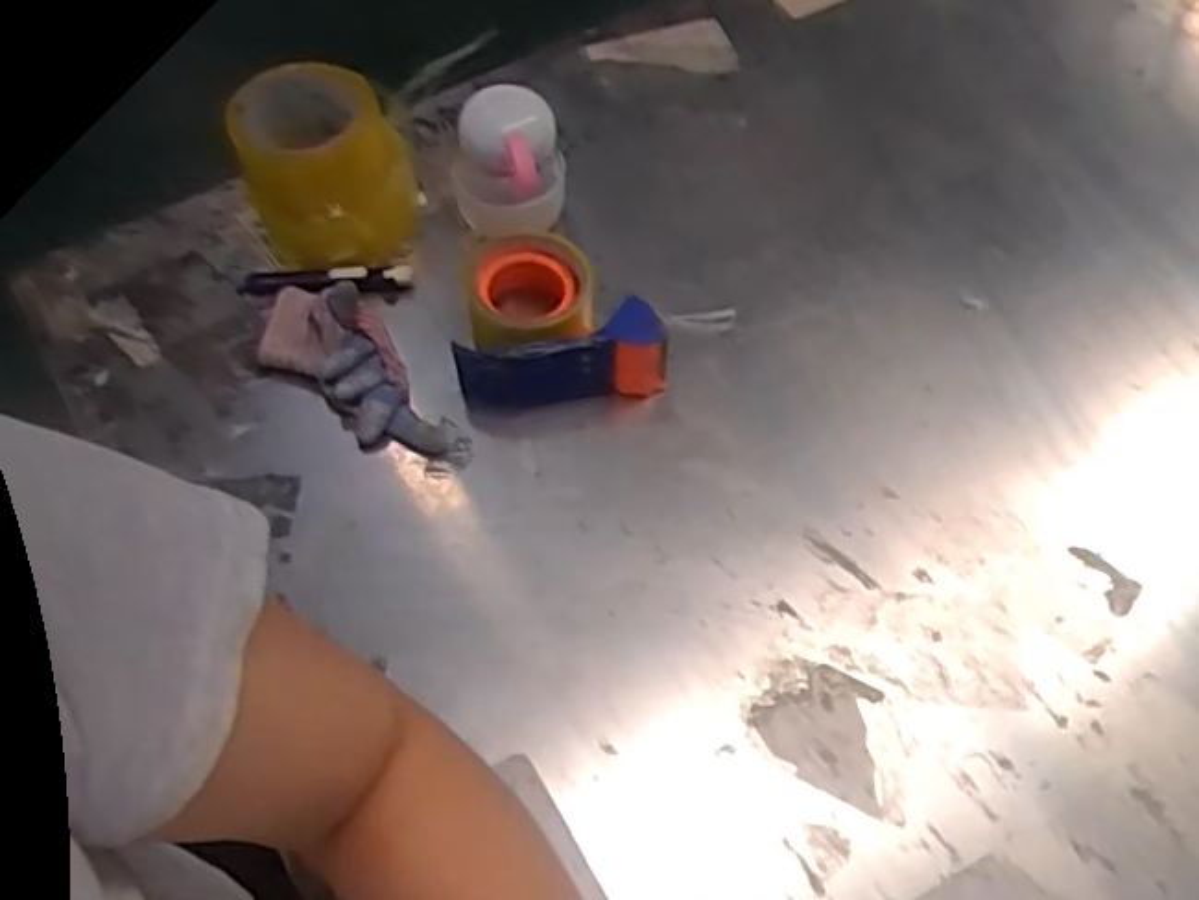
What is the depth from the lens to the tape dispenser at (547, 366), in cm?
69.1
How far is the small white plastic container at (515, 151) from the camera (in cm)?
69.5
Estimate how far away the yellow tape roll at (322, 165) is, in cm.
70.3
